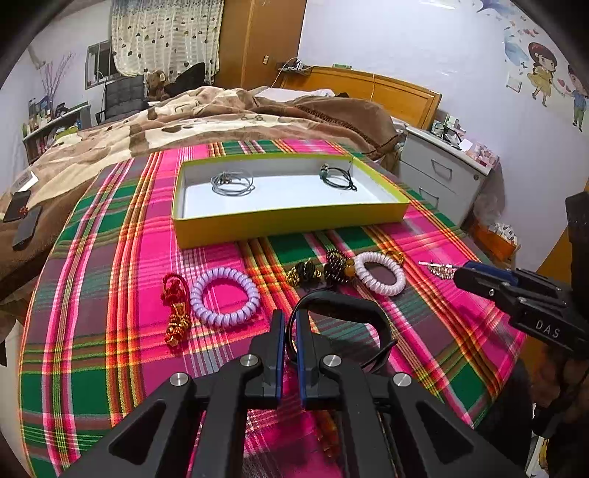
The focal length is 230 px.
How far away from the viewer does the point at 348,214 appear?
23.8 cm

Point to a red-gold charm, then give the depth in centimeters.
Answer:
[176,313], 14.0 centimeters

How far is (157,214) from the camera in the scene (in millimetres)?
229

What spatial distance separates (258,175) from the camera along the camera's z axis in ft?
1.047

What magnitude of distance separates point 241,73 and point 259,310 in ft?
7.087

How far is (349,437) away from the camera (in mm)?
42

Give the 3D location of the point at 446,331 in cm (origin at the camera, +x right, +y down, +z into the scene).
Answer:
(14.1, 6.8, 16.4)

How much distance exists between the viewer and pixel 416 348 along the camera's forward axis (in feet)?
0.492

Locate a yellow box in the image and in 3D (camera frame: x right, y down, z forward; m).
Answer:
[287,221], at (-0.004, -0.035, 0.215)

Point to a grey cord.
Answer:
(232, 182)

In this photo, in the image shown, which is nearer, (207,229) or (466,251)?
(207,229)

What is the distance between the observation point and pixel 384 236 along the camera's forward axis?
253mm

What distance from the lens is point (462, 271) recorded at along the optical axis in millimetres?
148

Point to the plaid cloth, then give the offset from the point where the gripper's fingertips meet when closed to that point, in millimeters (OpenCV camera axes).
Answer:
(129, 368), offset (-110, 40, -21)

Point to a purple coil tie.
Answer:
(225,298)

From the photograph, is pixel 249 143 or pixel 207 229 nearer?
pixel 207 229

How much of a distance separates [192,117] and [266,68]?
1.240 m

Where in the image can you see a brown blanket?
[221,118]

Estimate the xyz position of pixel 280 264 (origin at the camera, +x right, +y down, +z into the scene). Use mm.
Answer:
(-10, 6, 200)

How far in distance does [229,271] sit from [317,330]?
8.3 cm

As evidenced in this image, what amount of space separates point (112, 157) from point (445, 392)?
86.4cm

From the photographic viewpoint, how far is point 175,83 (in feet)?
5.158

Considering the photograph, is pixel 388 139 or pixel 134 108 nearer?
pixel 388 139
